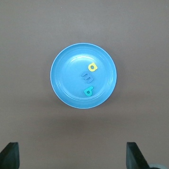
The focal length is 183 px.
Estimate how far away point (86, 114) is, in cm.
58.2
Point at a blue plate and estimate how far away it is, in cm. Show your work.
Pixel: (62, 89)
Edges: (50, 75), (116, 75)
Apparent size = 116 - 50 = 66 px
Real size ≈ 19.9 cm
Distance from the camera = focal length * real size / apparent size = 183 * 19.9 / 66 = 55.2 cm
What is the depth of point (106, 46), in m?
0.559
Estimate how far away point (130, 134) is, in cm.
58.8
